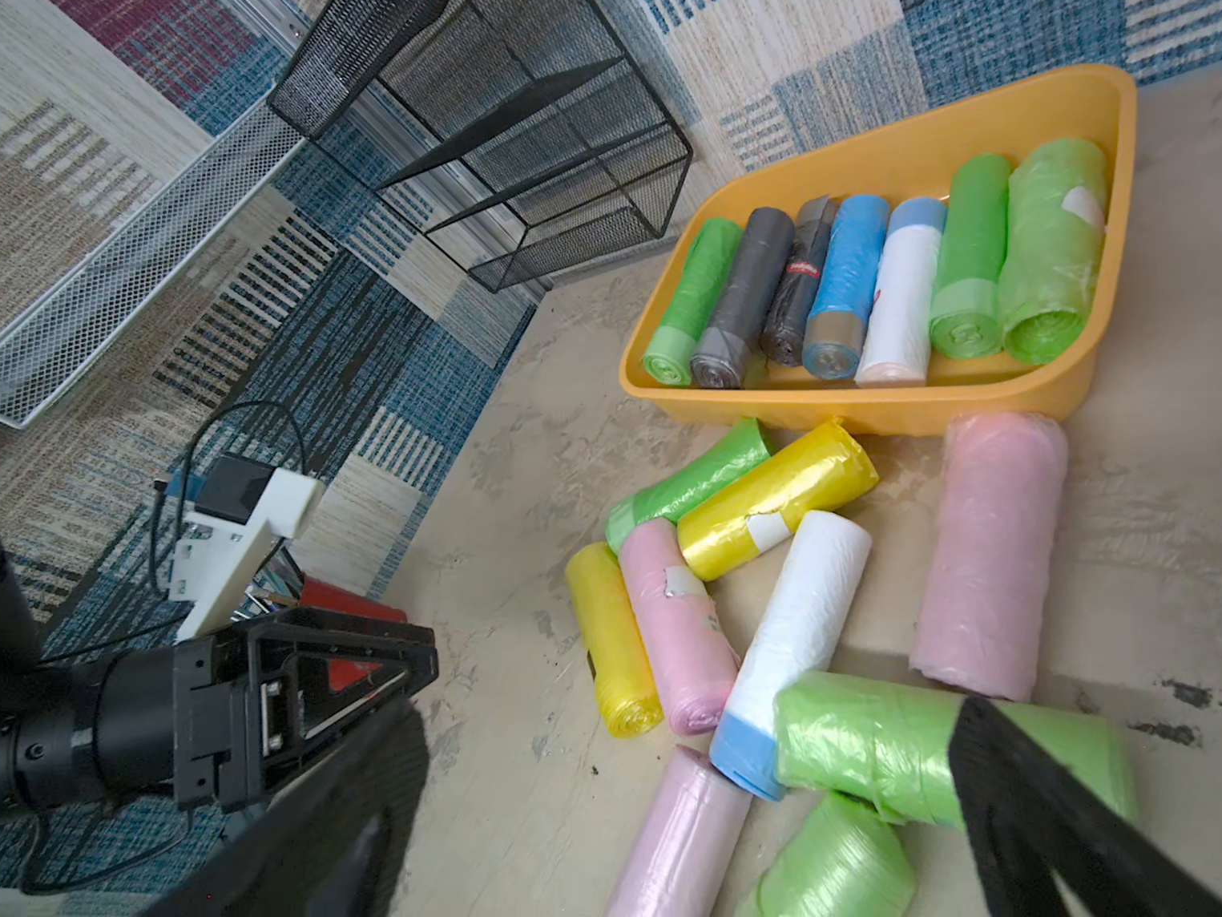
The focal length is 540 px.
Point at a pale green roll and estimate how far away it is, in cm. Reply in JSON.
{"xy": [963, 310], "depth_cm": 33.6}
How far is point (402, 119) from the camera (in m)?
0.694
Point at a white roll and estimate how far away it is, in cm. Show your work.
Pixel: (830, 547)
Edges: (753, 639), (826, 666)
Apparent size = sqrt((826 - 753)^2 + (666 - 639)^2) = 78 px
Actual size: about 4.3 cm
Distance = focal length * actual size / apparent size = 540 * 4.3 / 78 = 29.8 cm
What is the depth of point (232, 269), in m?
0.632
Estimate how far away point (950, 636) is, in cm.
25.6
